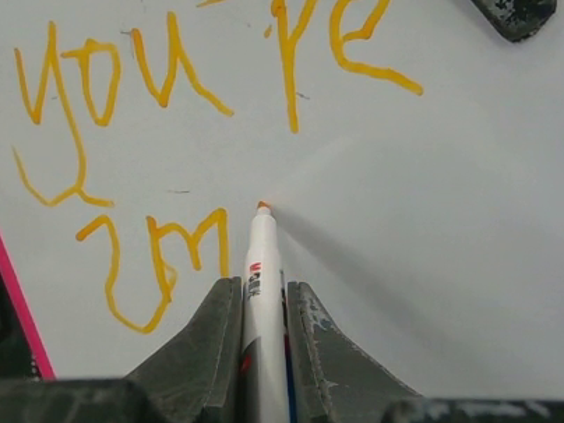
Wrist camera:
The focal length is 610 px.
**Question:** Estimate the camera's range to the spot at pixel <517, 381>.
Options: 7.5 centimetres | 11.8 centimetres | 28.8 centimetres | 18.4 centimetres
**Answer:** 18.4 centimetres

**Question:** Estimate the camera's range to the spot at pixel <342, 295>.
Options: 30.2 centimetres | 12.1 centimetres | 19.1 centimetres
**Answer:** 19.1 centimetres

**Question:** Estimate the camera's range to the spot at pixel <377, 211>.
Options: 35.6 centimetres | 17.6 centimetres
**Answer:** 17.6 centimetres

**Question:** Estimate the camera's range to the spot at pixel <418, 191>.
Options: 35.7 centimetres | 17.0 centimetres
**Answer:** 17.0 centimetres

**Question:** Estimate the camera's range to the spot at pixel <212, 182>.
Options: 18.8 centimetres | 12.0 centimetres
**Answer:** 18.8 centimetres

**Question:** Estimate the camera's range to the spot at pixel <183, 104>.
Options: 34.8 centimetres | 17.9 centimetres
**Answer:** 17.9 centimetres

